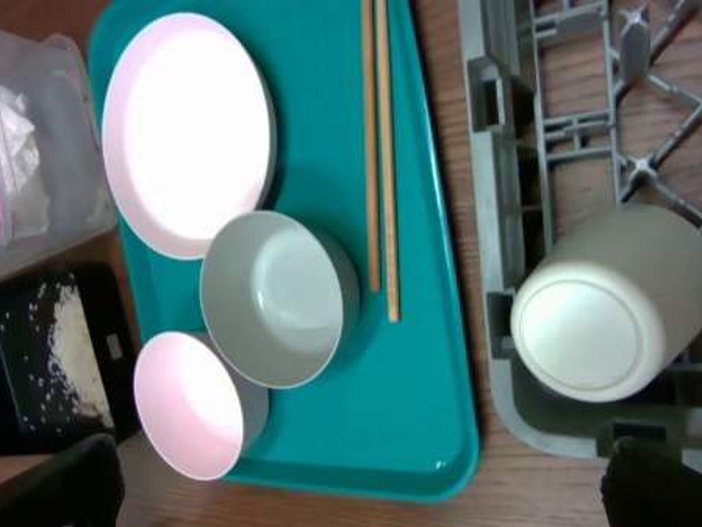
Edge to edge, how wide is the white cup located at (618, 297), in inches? 2.3 in.
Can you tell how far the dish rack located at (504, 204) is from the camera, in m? 0.213 m.
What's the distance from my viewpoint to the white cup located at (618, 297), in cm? 17.4 cm.
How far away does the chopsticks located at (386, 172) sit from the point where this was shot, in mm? 328 mm.
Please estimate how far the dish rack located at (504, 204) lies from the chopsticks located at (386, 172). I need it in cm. 12.9 cm.
